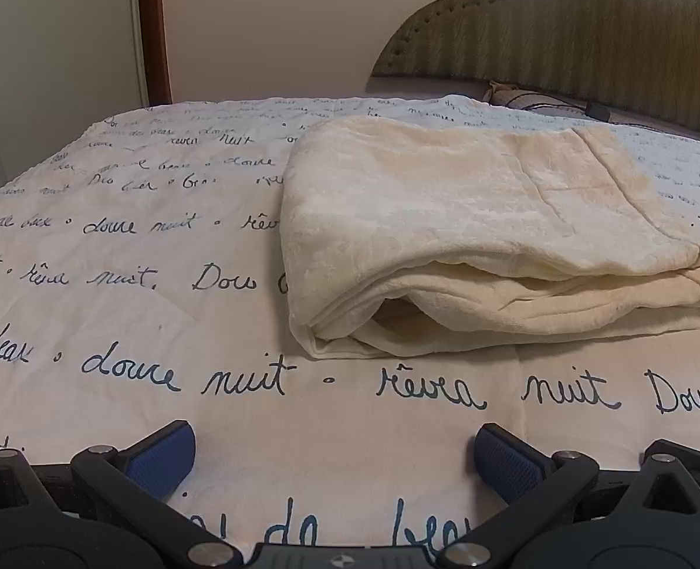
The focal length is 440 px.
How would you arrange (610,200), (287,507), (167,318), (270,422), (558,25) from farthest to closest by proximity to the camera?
(558,25) > (610,200) > (167,318) > (270,422) > (287,507)

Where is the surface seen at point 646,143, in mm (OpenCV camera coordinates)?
(482, -243, 570)

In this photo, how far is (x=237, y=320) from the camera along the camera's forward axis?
188 millimetres

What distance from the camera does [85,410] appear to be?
140mm

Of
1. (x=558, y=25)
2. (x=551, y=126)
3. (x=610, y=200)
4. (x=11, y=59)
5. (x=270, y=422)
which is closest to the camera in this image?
(x=270, y=422)

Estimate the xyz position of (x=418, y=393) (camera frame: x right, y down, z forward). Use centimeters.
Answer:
(2.5, 3.9, 15.4)

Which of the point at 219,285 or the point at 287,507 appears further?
the point at 219,285

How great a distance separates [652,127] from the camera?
1.20 m

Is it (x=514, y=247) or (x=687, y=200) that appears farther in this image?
(x=687, y=200)

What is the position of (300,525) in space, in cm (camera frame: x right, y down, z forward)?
(-1.4, 6.8, 11.1)

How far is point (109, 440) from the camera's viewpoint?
13.0 centimetres

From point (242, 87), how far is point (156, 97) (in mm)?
310

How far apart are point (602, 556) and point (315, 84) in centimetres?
150.3

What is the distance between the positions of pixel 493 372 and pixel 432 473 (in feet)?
0.18

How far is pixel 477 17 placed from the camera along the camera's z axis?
1167 mm

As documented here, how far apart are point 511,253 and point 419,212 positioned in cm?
6.5

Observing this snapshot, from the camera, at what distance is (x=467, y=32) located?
1198 millimetres

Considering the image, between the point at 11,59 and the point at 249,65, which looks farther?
the point at 249,65

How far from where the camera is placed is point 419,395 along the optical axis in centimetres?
15.3

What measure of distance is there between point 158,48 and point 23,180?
1181mm

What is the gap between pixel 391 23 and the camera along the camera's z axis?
4.052ft

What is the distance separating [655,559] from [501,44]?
4.888ft

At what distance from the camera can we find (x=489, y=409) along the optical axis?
5.88 inches
